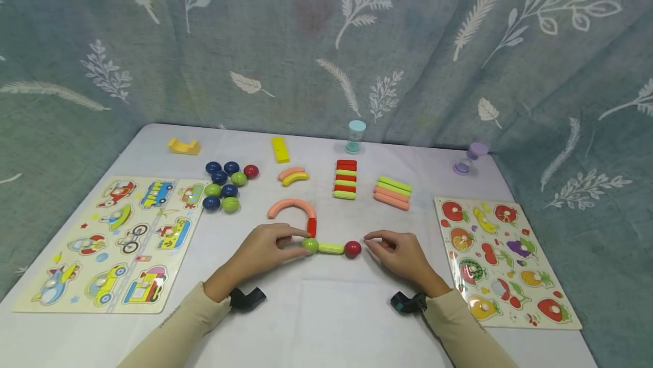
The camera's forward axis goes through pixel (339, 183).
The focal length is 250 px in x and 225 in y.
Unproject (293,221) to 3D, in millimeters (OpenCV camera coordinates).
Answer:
(-98, 92, 530)

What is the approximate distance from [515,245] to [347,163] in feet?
1.436

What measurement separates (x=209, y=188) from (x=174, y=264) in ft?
0.574

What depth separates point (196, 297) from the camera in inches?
14.19

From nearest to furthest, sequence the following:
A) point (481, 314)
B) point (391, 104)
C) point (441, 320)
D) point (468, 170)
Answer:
point (441, 320), point (481, 314), point (391, 104), point (468, 170)

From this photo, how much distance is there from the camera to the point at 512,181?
0.658m

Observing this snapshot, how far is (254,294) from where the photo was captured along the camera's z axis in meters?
0.424

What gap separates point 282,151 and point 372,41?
0.348 meters

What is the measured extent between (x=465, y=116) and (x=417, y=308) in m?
0.549

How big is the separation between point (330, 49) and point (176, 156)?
1.529 feet

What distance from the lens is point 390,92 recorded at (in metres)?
0.590

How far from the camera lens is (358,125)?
609 millimetres

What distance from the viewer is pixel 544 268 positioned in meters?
0.523

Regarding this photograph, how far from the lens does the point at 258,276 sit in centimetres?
46.0

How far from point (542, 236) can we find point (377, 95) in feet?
1.711

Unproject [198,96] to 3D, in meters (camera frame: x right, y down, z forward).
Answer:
(-0.353, -0.242, 0.620)

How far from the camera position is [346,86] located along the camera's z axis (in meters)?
0.599

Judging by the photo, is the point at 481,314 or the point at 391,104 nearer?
the point at 481,314

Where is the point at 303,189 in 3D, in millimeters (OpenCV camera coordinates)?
(-84, 18, 593)

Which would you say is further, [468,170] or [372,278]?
[468,170]

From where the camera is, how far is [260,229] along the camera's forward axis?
17.30 inches

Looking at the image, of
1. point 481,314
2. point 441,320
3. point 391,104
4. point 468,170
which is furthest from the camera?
point 468,170

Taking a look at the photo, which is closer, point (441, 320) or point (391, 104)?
point (441, 320)
